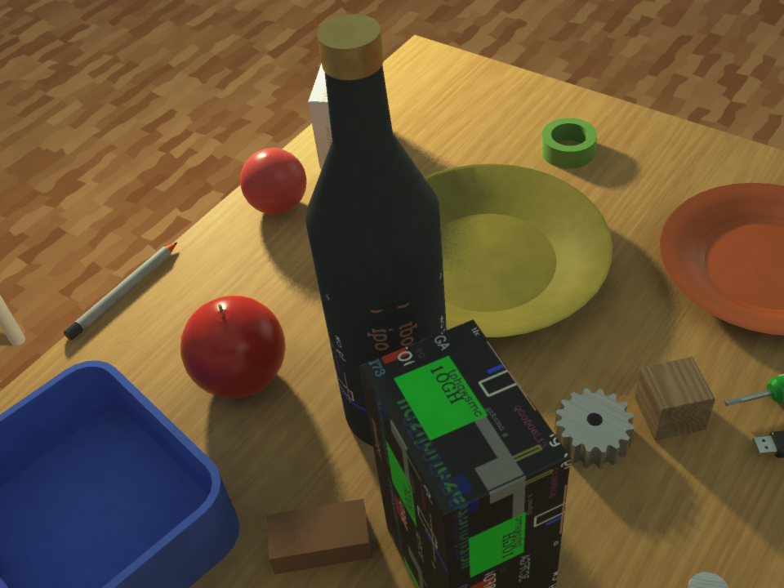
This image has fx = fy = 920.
- nearer the camera, the block at (318, 536) or the bottle at (370, 220): bottle
- the plate at (517, 247) z distance from camera (millimeters): 743
- the pen at (118, 292) range from camera (millimeters): 739
- camera range to the surface at (199, 241) (millimeters): 785
- the surface at (44, 233) camera range (millimeters): 1994
- excess range of the surface at (265, 61) relative to the surface at (277, 585) (millimeters): 1812
- camera range to the surface at (95, 6) (millimeters): 2643
